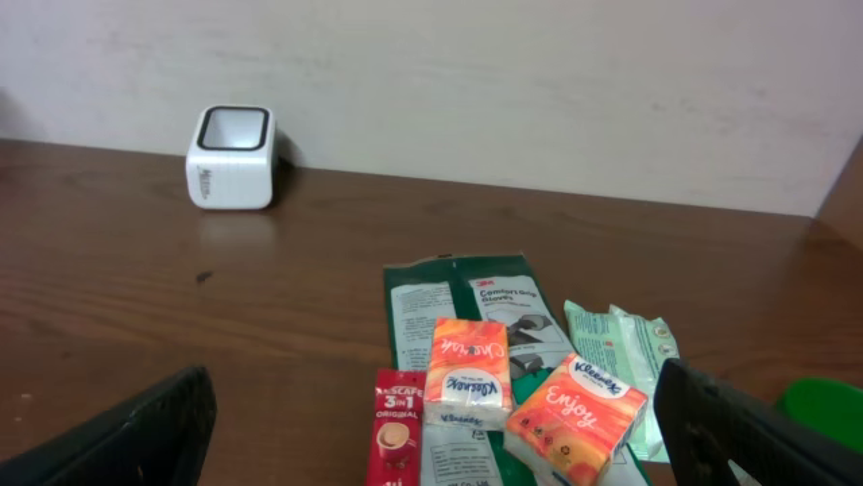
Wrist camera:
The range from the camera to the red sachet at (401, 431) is 25.5 cm.
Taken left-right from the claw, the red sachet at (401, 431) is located 1.6 cm to the left.
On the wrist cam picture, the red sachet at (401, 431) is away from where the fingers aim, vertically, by 13.6 cm down.
